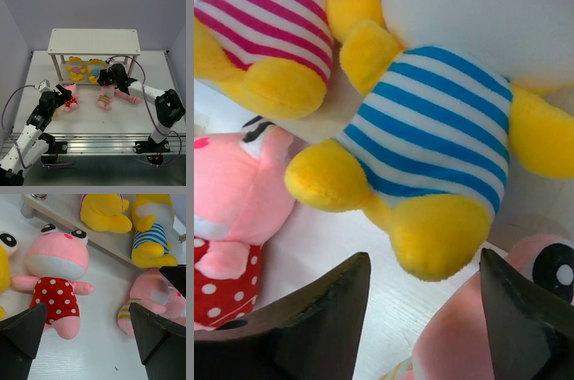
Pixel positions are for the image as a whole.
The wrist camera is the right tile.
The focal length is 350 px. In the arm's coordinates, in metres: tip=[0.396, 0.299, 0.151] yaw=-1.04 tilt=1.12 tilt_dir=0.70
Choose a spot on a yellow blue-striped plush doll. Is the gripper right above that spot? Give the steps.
Yellow blue-striped plush doll: at (436, 123)
Going straight down, the gripper lands at: (424, 259)
Gap right in the image ≈ 0.015 m
Gap up in the image ≈ 0.049 m
Image right, in the arm's axes = (cos(yaw), sin(yaw)) = (cos(-1.04), sin(-1.04)) = (0.506, -0.862)
Image up, in the arm's axes = (-sin(yaw), cos(yaw)) = (0.862, 0.506)
Move = gap right × image right + gap up × image up = 0.015 × (0.506, -0.862) + 0.049 × (0.862, 0.506) = (0.050, 0.012) m
Goal = tip + move = (0.396, 0.299) + (0.050, 0.012) = (0.446, 0.311) m
Distance to move = √(0.050² + 0.012²) = 0.051 m
Lined up (within 0.02 m)? 0.051 ≥ 0.02, so no
